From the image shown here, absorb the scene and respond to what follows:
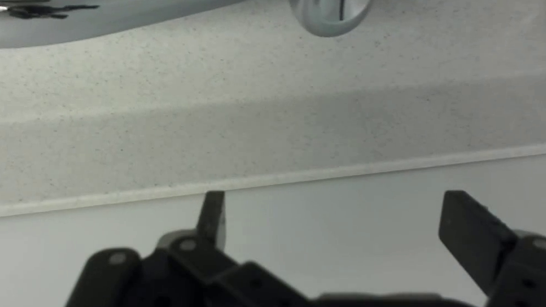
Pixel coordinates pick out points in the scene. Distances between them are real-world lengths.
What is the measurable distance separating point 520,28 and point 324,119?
208 mm

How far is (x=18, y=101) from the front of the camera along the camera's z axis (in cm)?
35.6

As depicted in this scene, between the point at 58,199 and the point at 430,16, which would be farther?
the point at 430,16

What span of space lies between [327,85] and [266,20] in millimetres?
99

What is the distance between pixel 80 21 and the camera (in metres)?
0.187

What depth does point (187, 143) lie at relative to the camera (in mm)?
359

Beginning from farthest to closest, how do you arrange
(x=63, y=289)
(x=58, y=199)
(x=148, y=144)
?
(x=148, y=144), (x=58, y=199), (x=63, y=289)

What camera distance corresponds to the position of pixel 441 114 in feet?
1.294

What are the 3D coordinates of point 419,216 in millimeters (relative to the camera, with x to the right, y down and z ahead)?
(113, 49, 319)

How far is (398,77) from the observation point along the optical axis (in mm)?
413

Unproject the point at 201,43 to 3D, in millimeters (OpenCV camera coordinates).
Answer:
(-62, -96, 346)

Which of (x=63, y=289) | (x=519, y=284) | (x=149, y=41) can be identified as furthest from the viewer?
(x=149, y=41)

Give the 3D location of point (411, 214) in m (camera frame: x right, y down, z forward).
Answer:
(0.108, 0.047, 0.320)

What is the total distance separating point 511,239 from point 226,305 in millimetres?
91

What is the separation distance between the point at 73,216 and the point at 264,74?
0.208m

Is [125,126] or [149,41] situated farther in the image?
[125,126]

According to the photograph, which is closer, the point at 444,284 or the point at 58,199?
the point at 444,284

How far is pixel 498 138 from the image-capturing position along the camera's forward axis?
1.224 feet

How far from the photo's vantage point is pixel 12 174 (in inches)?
12.97

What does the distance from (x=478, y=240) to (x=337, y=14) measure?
0.142 metres

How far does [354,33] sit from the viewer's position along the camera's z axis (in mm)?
367

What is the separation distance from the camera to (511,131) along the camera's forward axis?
379 millimetres

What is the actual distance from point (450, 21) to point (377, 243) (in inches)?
8.62
